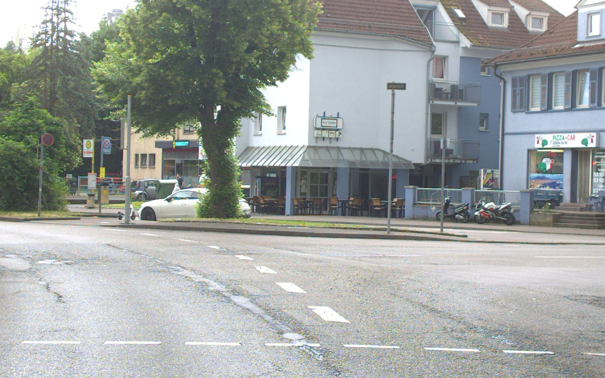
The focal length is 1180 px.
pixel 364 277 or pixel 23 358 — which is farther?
pixel 364 277

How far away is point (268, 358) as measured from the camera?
9.85m

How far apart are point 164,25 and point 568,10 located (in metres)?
36.7

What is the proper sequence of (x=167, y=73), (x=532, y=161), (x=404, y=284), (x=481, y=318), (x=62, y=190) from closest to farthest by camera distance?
(x=481, y=318) < (x=404, y=284) < (x=167, y=73) < (x=62, y=190) < (x=532, y=161)

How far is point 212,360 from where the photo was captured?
9.60 metres

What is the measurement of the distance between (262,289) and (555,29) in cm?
5089

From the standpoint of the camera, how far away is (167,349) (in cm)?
1017

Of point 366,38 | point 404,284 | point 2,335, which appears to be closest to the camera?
point 2,335

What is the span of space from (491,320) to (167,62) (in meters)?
26.7

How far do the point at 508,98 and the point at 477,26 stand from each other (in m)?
4.00

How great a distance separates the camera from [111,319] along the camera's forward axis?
40.0ft

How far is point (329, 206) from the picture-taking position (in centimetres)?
5751

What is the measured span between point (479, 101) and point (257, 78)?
22.4 m

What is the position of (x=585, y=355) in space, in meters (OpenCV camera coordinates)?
(2.56, 1.50, 10.74)

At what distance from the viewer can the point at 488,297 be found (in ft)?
52.8

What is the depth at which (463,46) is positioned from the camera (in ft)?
198

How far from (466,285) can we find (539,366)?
306 inches

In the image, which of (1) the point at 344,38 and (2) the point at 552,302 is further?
(1) the point at 344,38

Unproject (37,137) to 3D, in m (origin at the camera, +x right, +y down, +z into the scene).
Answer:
(-9.90, -1.90, 44.06)

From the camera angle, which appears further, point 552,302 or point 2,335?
point 552,302

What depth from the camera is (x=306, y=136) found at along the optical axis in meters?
57.5

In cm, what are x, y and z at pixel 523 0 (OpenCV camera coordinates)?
(1201, -1020, 6442)

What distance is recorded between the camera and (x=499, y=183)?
176ft
